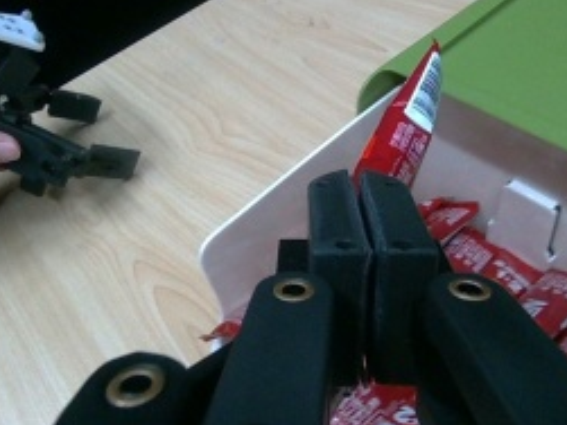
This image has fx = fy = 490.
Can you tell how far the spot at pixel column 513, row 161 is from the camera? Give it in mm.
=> It's about 212mm away.
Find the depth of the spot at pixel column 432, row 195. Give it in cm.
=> Maybe 27.2cm.
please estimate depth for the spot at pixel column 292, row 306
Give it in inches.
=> The depth is 2.7in.
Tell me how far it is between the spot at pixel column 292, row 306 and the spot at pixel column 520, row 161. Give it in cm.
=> approx 17.6cm
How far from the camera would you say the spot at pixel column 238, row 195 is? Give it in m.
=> Roughly 0.356m from the viewpoint.
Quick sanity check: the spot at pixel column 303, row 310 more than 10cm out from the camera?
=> No
